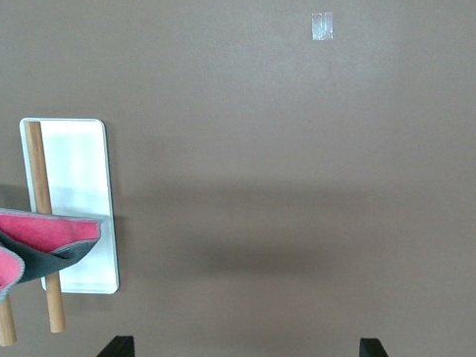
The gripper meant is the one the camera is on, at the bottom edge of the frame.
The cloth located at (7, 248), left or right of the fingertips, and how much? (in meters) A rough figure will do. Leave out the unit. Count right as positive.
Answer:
-0.25
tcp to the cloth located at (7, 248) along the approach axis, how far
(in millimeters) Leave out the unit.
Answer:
209
